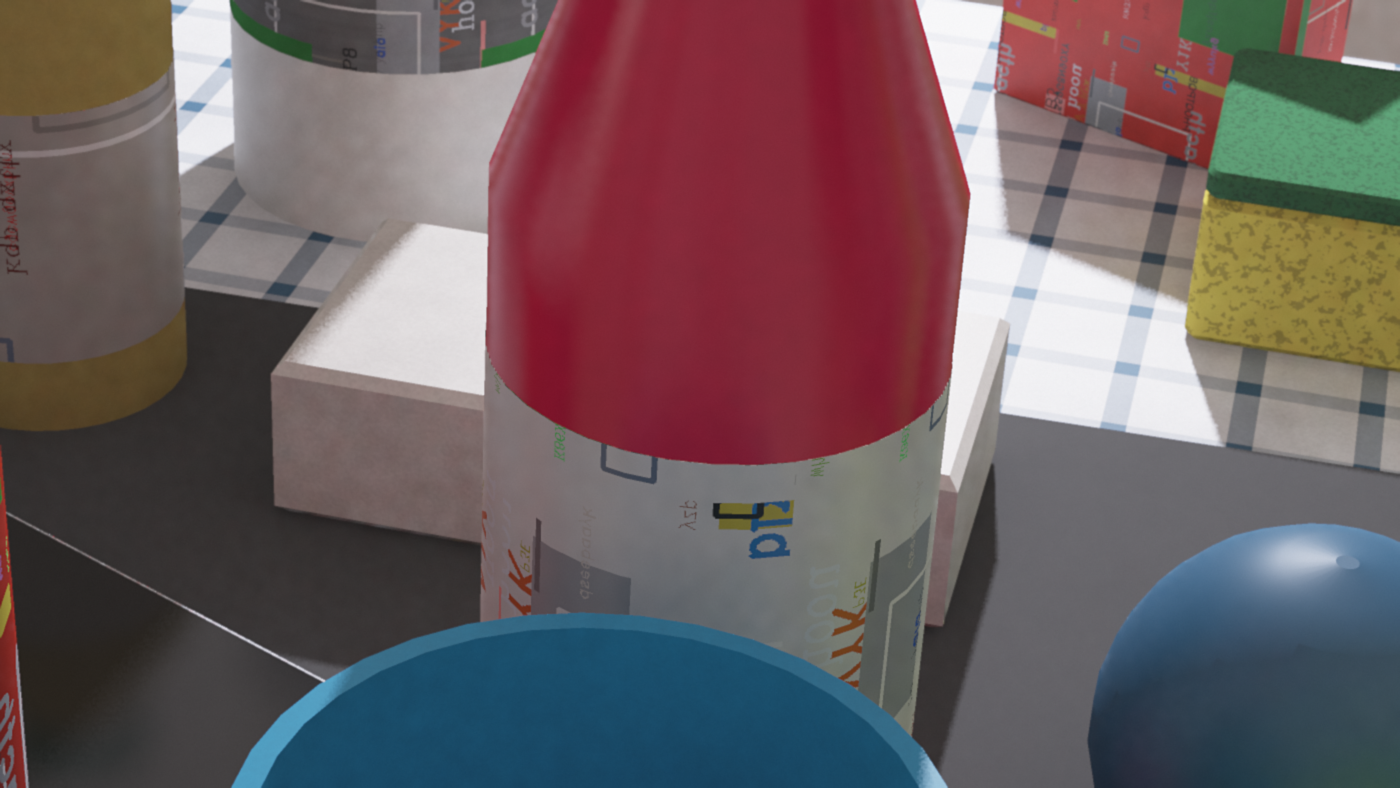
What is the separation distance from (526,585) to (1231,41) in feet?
1.12

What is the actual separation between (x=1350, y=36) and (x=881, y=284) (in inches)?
26.21

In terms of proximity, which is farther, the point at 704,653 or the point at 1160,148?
the point at 1160,148

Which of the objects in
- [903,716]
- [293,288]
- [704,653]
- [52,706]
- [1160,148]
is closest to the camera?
[704,653]

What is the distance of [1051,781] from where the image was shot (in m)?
0.49

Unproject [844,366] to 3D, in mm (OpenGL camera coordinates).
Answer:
(17, 3, -352)

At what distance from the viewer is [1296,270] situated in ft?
1.99

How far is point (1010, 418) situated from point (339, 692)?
278mm

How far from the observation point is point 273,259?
0.63 meters

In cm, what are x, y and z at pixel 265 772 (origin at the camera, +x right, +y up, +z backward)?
(-4.7, -4.1, -31.9)

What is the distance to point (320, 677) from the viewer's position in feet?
1.66

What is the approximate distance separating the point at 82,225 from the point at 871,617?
0.740 feet

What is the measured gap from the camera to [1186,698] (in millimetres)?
425

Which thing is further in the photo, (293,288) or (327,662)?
(293,288)

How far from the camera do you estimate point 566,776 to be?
1.167 ft

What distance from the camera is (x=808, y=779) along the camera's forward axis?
0.34m

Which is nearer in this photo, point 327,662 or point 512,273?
point 512,273

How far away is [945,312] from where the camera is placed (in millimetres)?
364

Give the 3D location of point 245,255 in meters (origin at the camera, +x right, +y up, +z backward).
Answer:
(-0.097, 0.029, -0.631)

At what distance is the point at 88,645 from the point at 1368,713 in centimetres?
21.1

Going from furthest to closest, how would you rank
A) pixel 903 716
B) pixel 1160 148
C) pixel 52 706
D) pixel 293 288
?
pixel 1160 148, pixel 293 288, pixel 52 706, pixel 903 716

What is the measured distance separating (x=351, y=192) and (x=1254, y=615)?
269 mm

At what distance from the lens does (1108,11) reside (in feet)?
2.26
